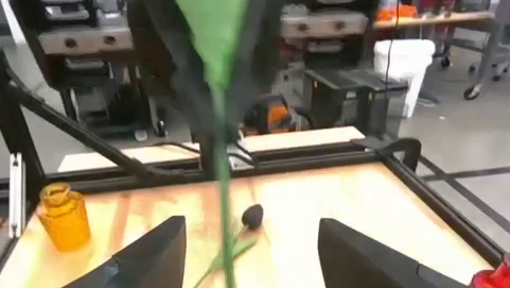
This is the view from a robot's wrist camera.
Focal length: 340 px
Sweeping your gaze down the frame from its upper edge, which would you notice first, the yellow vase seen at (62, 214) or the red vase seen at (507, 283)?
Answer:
the yellow vase
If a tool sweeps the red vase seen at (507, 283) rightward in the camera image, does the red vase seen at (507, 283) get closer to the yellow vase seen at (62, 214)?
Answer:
no
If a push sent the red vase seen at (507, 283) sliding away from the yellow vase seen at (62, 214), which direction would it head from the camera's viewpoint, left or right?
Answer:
right
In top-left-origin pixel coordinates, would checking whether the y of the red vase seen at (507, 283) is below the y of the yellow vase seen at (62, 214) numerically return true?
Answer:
no
